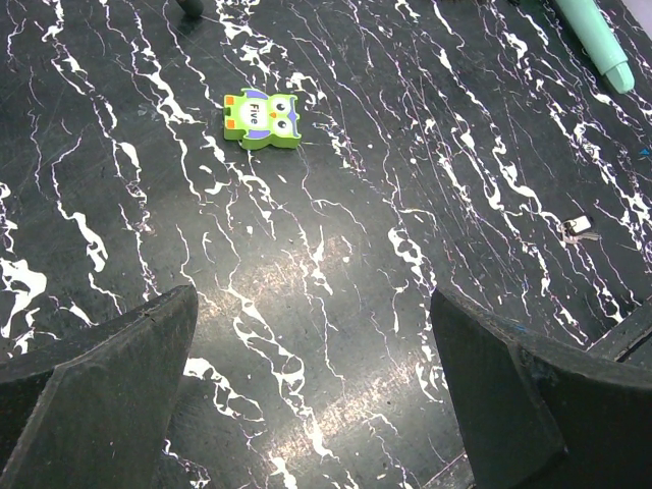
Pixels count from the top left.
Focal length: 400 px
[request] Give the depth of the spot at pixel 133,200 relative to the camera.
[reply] I'd say 13.1 inches.
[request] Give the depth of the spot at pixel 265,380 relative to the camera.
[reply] I'd say 12.5 inches.
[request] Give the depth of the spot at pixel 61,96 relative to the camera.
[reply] I'd say 13.5 inches.
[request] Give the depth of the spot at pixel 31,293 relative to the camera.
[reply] I'd say 11.5 inches.
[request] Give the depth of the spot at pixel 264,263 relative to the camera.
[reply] I'd say 13.6 inches.
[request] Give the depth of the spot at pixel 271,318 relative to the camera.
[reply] I'd say 13.1 inches.
